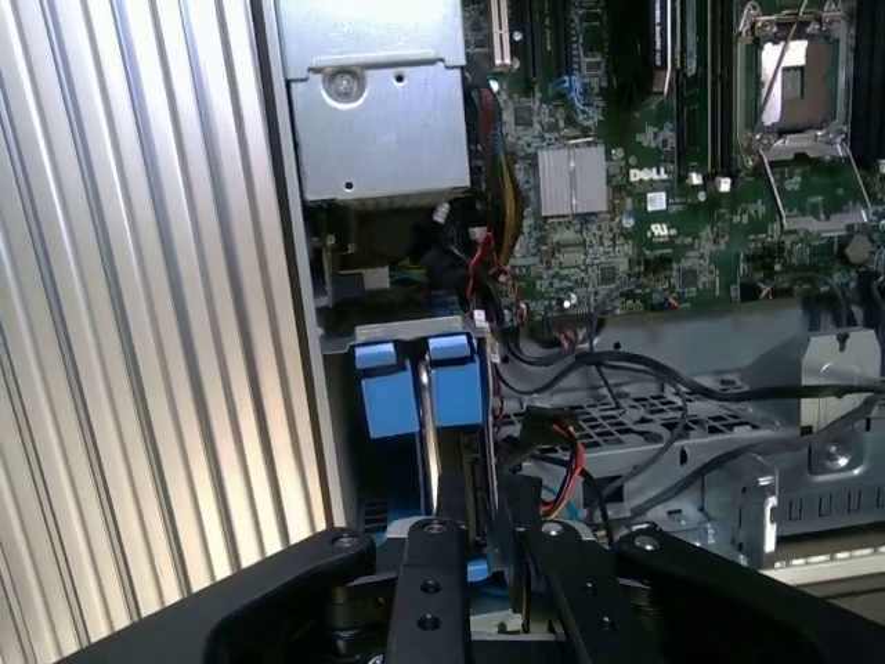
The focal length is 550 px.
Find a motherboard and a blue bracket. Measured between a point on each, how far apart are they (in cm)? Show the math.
Motherboard: at (681, 141), depth ≈ 35.5 cm
Blue bracket: at (385, 374), depth ≈ 22.9 cm
Offset in the image plane ≈ 23.0 cm
Depth offset = 35.5 − 22.9 = 12.6 cm
Distance = √(offset in the image plane² + depth offset²) = √(23.0² + 12.6²) = 26.2 cm
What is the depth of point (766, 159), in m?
0.358
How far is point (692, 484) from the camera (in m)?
0.313
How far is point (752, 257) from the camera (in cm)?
37.7
